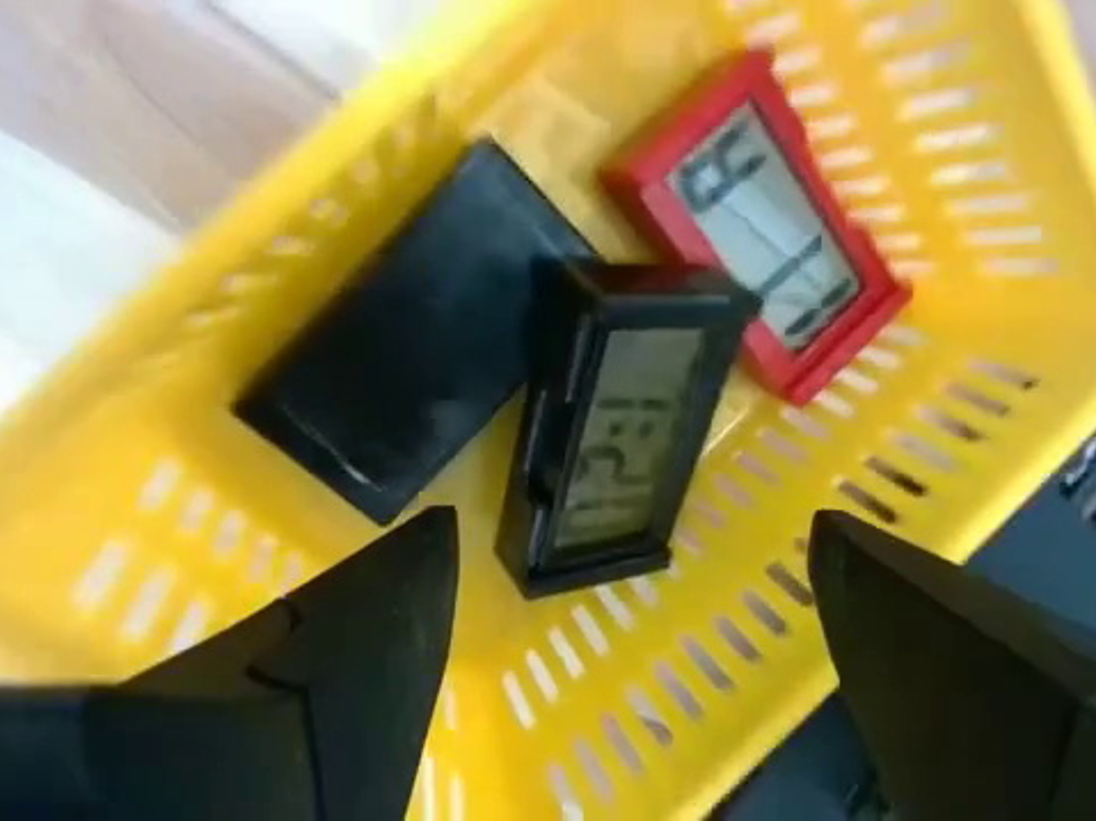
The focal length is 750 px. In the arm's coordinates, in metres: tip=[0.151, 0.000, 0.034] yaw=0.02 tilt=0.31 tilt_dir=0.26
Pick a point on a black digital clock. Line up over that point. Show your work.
Black digital clock: pixel (612, 421)
Going straight down, the gripper lands at: (582, 479)
Offset right in the image ≈ 0.004 m
Offset up in the image ≈ 0.010 m
Image right, in the arm's axes = (cos(yaw), sin(yaw)) = (cos(0.02), sin(0.02)) = (1.000, 0.020)
Image up, in the arm's axes = (-sin(yaw), cos(yaw)) = (-0.020, 1.000)
Move = offset right × image right + offset up × image up = 0.004 × (1.000, 0.020) + 0.010 × (-0.020, 1.000) = (0.004, 0.010) m
Target = tip + move = (0.151, 0.000) + (0.004, 0.010) = (0.155, 0.010) m
Length of the move = √(0.004² + 0.010²) = 0.011 m
Lined up before moving (within 0.02 m)? 0.011 < 0.02, so yes
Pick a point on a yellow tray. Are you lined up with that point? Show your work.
Yellow tray: pixel (932, 476)
Going straight down, the gripper lands at: (582, 479)
Offset right in the image ≈ 0.065 m
Offset up in the image ≈ -0.002 m
Image right, in the arm's axes = (cos(yaw), sin(yaw)) = (cos(0.02), sin(0.02)) = (1.000, 0.020)
Image up, in the arm's axes = (-sin(yaw), cos(yaw)) = (-0.020, 1.000)
Move = offset right × image right + offset up × image up = 0.065 × (1.000, 0.020) + (-0.002) × (-0.020, 1.000) = (0.065, -0.001) m
Target = tip + move = (0.151, 0.000) + (0.065, -0.001) = (0.216, -0.001) m
Length of the move = √(0.065² + (-0.001)²) = 0.065 m
Lined up (within 0.02 m)? 0.065 ≥ 0.02, so no
